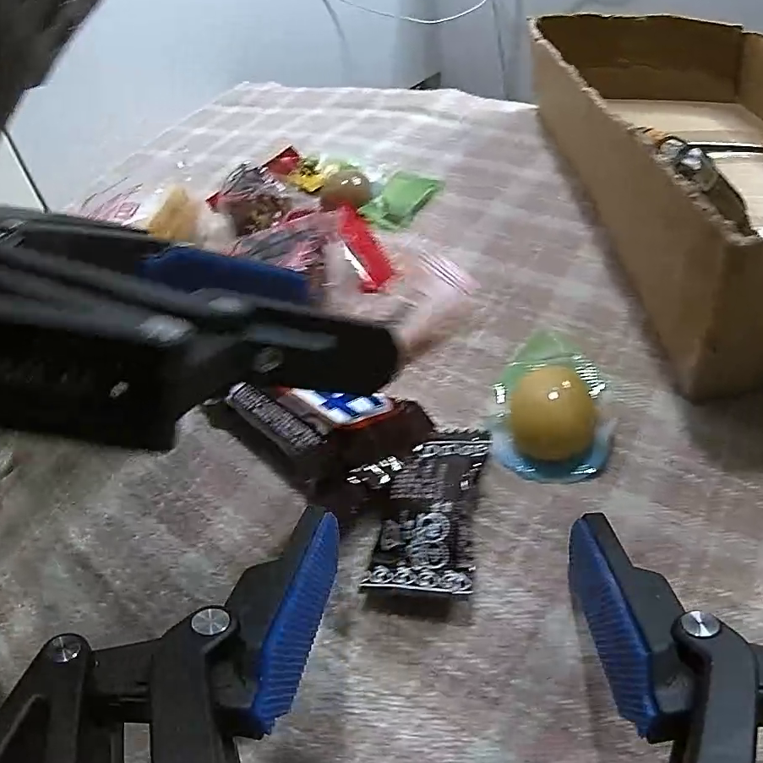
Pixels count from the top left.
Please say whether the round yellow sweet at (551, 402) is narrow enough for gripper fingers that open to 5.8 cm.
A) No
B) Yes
B
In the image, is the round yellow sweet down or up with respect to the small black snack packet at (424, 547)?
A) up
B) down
A
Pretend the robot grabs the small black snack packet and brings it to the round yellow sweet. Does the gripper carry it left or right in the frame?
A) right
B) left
A
